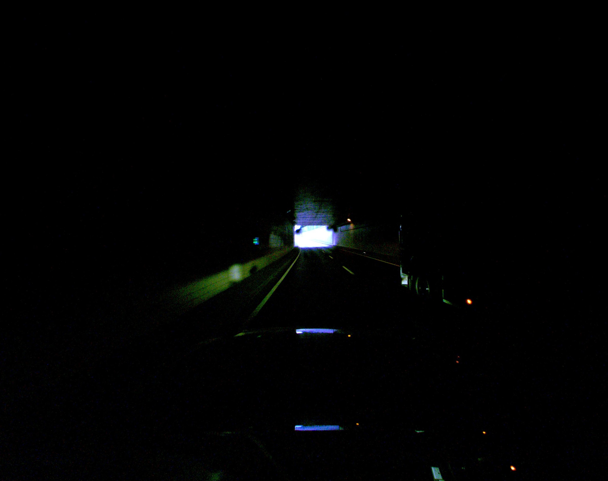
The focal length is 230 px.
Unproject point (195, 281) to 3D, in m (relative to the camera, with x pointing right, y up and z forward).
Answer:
(-2.40, -0.88, 4.83)

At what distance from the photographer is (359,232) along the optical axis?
96.3 feet

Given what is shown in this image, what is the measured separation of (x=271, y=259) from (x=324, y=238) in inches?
2149

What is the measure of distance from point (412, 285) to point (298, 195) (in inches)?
471

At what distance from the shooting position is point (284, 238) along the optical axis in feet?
72.1

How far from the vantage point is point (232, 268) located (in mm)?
7143

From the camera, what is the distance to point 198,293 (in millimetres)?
4978

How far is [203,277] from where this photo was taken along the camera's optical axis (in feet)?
17.3

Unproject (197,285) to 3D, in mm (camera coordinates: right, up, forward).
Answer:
(-2393, -975, 4923)

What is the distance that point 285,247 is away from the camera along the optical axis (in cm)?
2266

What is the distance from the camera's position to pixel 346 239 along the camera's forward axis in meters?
38.3

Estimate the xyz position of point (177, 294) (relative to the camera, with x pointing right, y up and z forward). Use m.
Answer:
(-2.38, -1.00, 4.15)

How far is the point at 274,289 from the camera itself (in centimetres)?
726

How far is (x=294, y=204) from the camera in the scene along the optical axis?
19879mm
